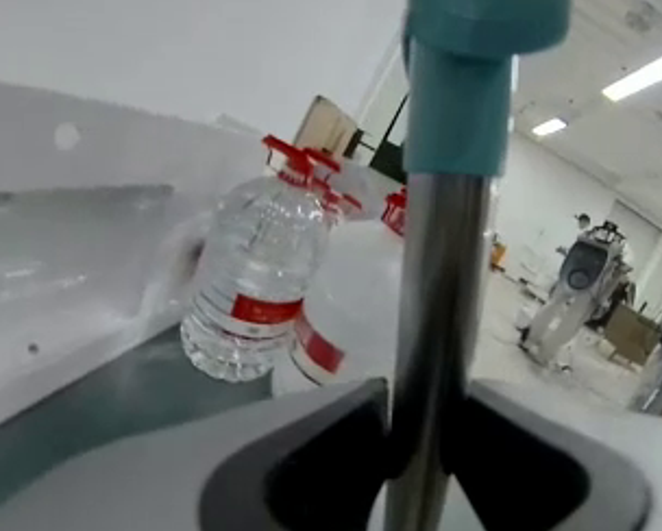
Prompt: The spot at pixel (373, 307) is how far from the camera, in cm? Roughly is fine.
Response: 58 cm

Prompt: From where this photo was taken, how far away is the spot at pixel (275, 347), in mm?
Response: 738 mm

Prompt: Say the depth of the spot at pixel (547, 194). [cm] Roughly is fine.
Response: 494 cm

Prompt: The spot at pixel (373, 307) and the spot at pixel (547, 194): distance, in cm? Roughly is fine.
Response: 591 cm

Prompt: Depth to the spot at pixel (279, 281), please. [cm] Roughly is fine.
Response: 66 cm

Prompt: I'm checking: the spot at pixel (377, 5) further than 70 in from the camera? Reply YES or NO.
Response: NO

